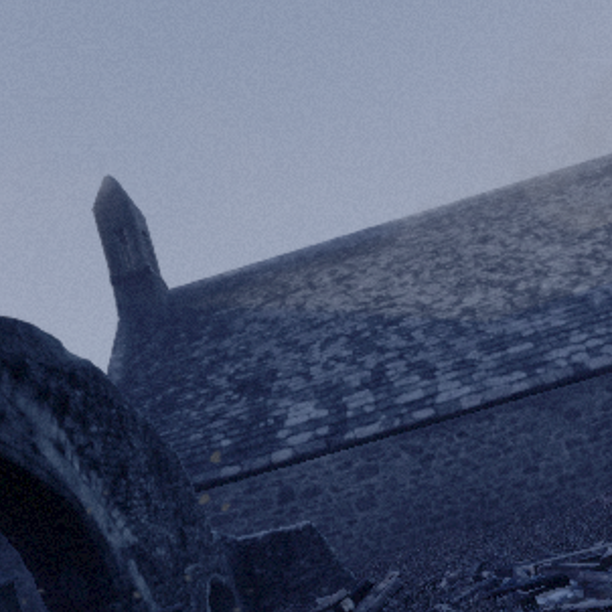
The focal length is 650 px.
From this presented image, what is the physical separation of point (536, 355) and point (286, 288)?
7668mm

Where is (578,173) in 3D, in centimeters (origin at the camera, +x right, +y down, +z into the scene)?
(823, -380, 2096)

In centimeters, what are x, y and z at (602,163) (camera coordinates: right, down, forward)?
(897, -410, 2104)

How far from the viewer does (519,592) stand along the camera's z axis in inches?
322

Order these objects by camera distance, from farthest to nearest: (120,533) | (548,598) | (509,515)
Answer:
(509,515) > (548,598) > (120,533)

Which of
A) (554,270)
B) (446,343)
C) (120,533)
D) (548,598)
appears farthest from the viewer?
(554,270)

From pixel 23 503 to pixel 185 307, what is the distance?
14.1 meters

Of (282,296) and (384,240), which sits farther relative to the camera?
(384,240)

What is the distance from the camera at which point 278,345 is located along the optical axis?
16.7 metres

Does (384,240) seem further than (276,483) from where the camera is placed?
Yes

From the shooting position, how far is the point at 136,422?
8.25m

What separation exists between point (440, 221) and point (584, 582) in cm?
1392

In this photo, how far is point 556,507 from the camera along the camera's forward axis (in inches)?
504

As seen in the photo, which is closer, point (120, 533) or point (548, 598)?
point (120, 533)

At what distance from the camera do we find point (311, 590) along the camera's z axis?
405 inches

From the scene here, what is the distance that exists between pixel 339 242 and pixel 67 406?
15.0 meters

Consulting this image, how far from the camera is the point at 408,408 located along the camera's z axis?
13544 mm

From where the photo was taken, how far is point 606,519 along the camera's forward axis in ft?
33.4

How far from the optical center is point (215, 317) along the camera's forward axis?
61.6ft

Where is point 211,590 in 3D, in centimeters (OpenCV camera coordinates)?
(-146, 439, 935)

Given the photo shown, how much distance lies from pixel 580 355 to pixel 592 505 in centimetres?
323

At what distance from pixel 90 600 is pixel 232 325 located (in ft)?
40.2

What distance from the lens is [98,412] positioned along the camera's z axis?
725 cm
